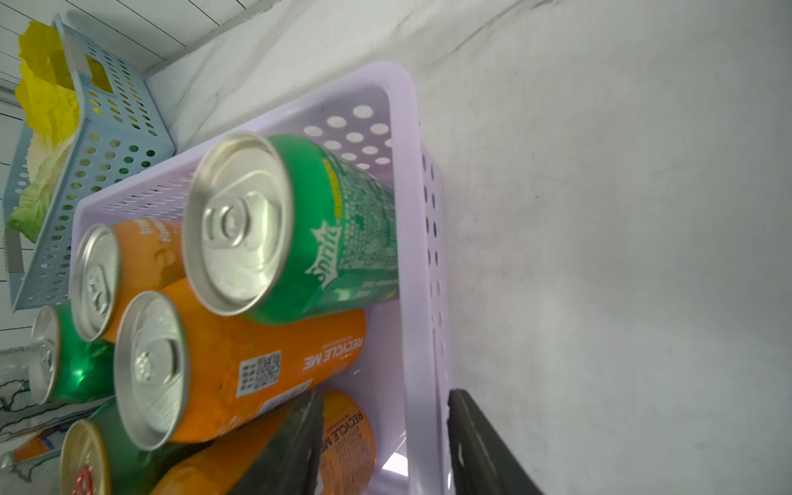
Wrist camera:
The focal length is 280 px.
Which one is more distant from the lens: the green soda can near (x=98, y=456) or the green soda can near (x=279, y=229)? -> green soda can near (x=98, y=456)
